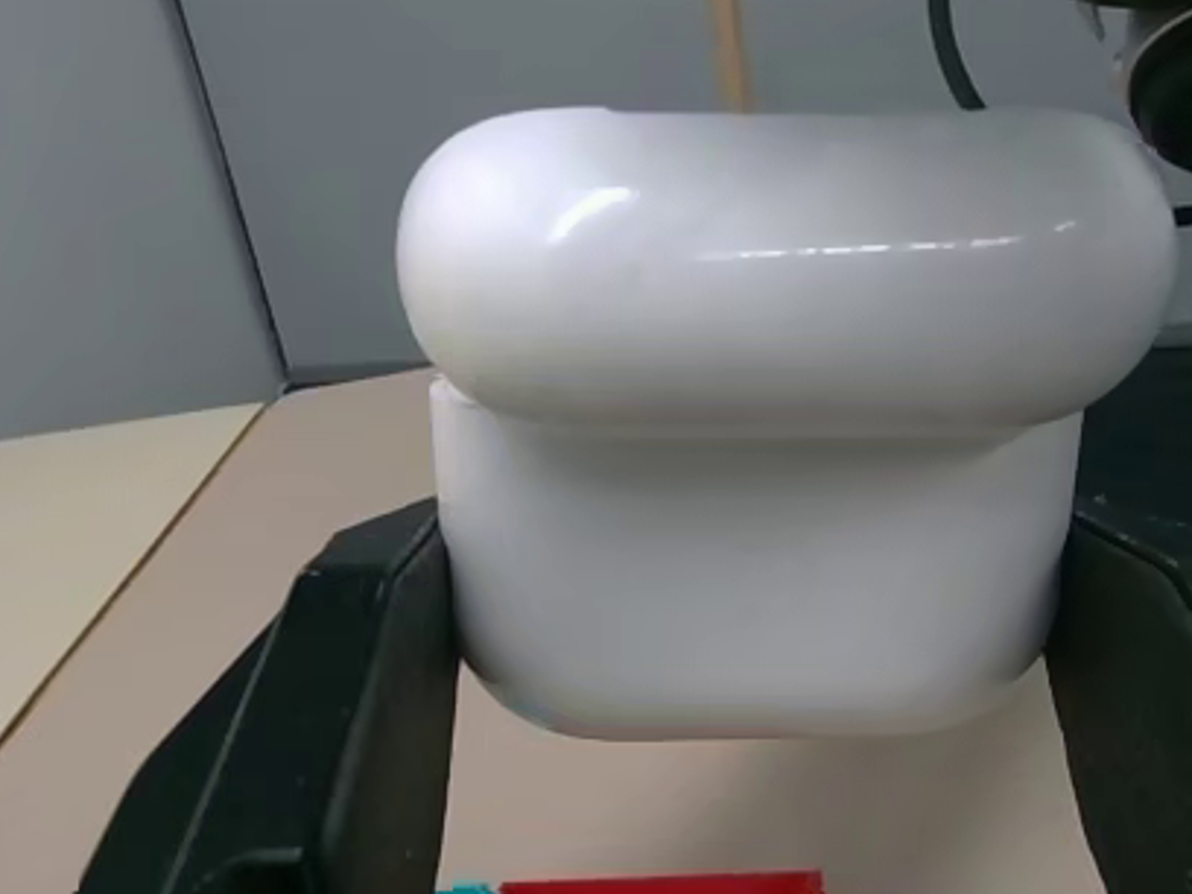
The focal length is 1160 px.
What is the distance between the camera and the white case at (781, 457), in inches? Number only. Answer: 3.2
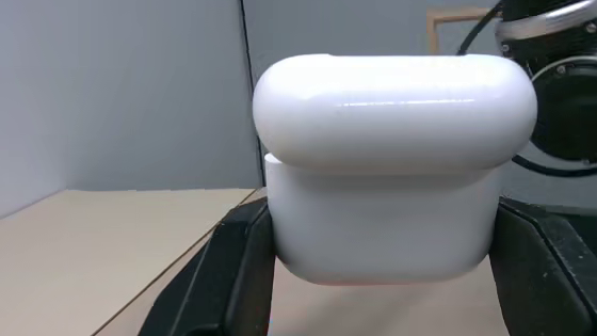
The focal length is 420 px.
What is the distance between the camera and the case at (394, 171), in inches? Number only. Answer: 2.9
